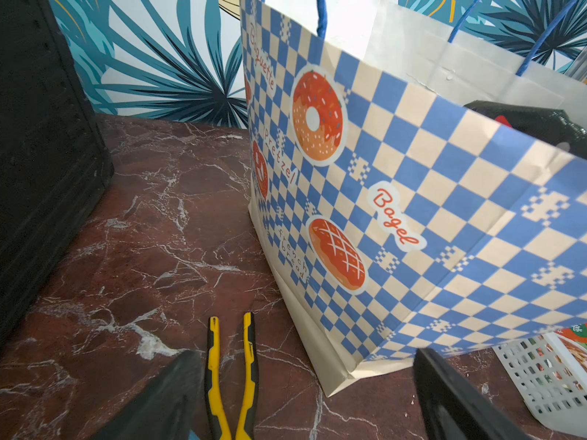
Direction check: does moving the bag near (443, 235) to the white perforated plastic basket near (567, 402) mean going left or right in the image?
Right

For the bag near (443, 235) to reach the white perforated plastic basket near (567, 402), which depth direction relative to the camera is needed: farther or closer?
Farther

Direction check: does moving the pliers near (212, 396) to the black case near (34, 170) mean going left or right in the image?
Left

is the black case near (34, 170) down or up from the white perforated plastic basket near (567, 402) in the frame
Up

